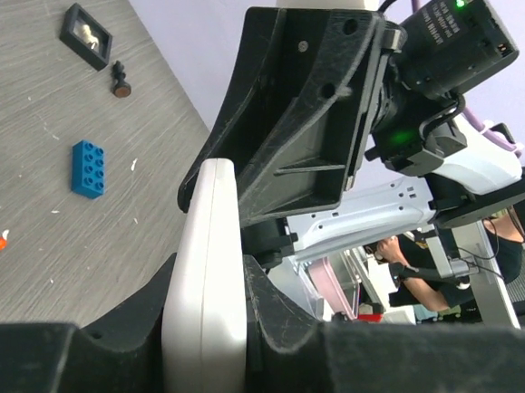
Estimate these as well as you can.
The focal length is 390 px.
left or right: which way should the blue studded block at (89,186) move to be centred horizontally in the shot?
right

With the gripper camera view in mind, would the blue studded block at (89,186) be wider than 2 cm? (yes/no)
yes

